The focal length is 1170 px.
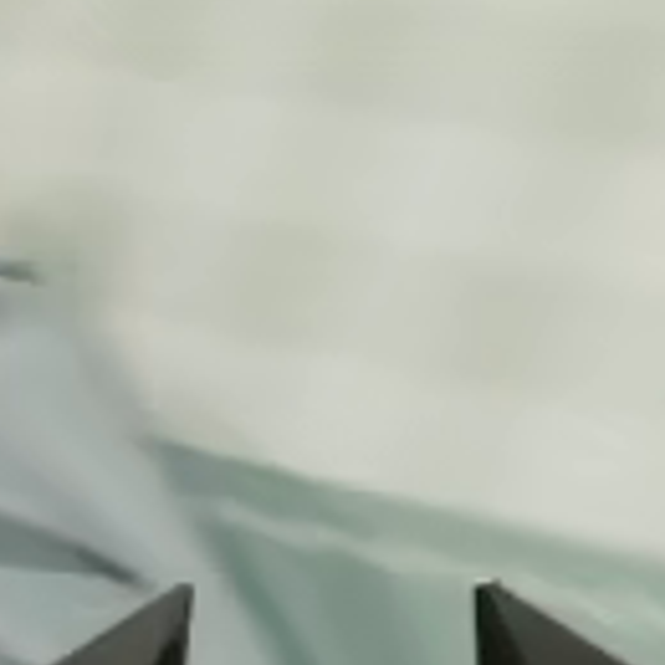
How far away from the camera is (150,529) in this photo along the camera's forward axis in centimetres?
39.5

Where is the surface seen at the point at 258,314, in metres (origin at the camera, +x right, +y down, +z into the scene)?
(-0.025, -0.006, 0.388)

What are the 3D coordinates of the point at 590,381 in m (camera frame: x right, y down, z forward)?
(0.077, 0.014, 0.348)

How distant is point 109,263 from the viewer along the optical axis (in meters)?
0.410

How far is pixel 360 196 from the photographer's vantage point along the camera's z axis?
0.378 metres

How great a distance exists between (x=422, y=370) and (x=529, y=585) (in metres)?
0.073

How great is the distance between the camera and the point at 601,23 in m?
0.355

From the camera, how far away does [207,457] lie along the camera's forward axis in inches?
15.40

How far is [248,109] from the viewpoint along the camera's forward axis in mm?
394

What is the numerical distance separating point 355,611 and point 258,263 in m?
0.118

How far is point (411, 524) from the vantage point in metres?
0.365

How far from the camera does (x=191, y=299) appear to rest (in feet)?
1.302

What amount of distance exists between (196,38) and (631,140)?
0.151 meters

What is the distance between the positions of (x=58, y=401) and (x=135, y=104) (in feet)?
0.351

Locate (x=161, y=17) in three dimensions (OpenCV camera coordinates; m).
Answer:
(-0.059, -0.108, 0.409)

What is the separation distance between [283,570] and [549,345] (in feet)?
0.371

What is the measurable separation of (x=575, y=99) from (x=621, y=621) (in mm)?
156

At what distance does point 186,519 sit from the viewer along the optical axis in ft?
1.285
